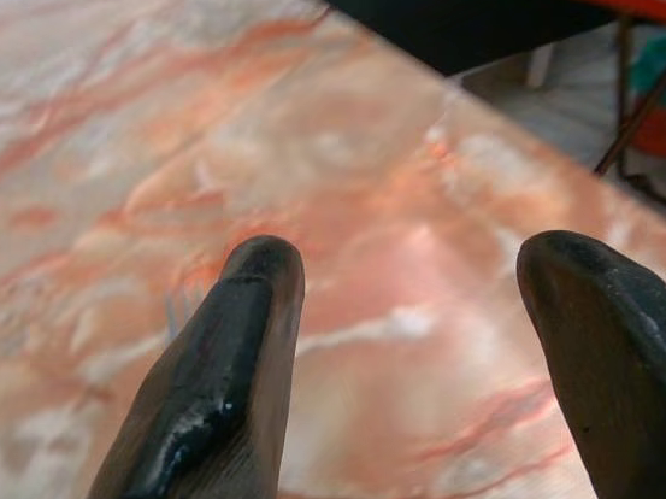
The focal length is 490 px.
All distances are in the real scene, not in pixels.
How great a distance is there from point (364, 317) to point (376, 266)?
0.089 feet

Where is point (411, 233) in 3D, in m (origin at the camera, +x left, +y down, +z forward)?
(-0.035, -0.007, 0.215)

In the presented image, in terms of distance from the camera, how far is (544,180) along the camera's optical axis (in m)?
0.234

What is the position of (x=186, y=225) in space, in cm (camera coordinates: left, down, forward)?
(7.1, -1.1, 23.2)

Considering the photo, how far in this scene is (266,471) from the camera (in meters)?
0.066

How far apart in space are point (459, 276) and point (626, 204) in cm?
9.2

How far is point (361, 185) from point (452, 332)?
98mm

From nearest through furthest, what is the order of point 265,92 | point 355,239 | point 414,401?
point 414,401 < point 355,239 < point 265,92

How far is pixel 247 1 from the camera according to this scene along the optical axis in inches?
18.63

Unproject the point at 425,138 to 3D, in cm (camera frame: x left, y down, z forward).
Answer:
(-5.2, -6.3, 27.0)

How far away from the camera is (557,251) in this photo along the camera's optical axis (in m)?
0.087

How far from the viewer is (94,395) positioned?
6.68 inches

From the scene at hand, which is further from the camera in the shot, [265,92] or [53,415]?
[265,92]

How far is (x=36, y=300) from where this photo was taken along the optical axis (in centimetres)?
20.6

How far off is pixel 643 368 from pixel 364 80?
300mm

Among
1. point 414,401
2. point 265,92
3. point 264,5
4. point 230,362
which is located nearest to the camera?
point 230,362

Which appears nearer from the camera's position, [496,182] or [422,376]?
[422,376]

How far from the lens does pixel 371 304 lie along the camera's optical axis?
18.7cm

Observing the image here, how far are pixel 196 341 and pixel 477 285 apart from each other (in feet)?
0.485

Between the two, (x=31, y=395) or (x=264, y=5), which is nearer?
(x=31, y=395)

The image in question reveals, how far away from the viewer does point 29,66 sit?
40.1cm

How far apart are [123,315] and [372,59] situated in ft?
0.840

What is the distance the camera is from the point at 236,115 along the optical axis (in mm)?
309
